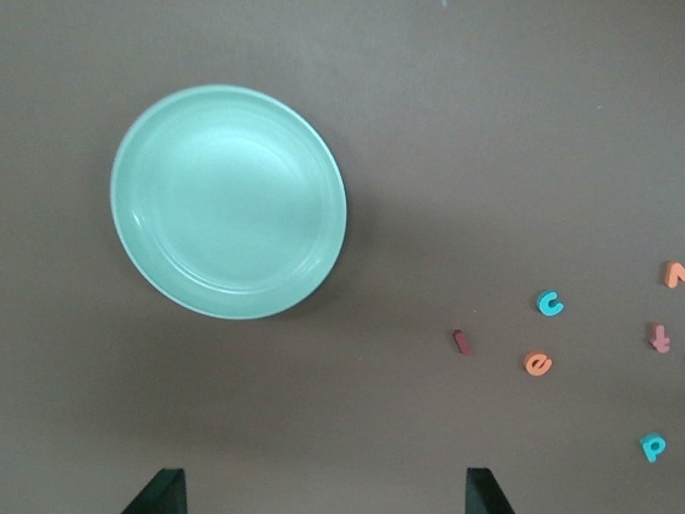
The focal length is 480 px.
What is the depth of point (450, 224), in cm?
44.1
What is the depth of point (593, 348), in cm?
49.2
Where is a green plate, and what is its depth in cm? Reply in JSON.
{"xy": [229, 192], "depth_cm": 41.6}
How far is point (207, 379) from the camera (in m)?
0.48
